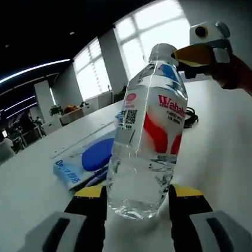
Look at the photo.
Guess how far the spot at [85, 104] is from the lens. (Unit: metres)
About 3.427 m
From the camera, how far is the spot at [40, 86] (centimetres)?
About 422.5 cm
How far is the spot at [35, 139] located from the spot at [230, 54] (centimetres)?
About 281.6 cm
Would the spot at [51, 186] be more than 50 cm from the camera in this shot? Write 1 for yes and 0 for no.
0
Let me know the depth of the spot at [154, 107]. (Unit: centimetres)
About 8.4 cm
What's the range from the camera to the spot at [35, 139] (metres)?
About 2.032 m
